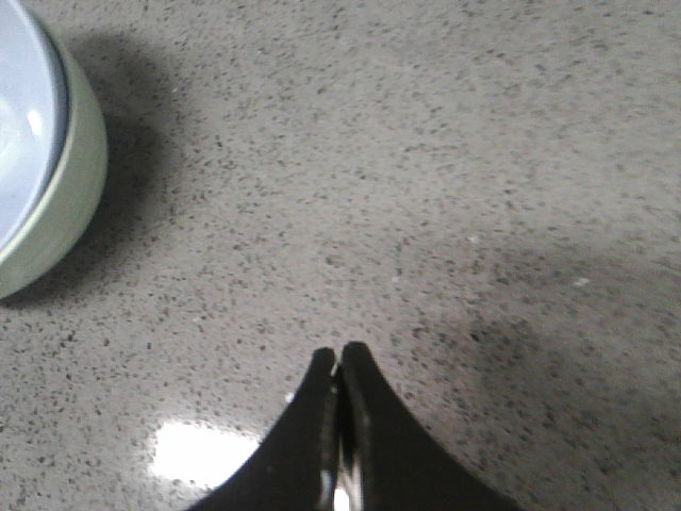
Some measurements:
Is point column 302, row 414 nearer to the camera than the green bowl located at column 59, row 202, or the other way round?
point column 302, row 414
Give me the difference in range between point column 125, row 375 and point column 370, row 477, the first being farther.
15.7 cm
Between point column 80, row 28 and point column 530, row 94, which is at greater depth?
point column 80, row 28
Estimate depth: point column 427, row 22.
24.4 cm
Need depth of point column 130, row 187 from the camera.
24.9 cm
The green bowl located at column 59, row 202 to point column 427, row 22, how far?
17.5 cm
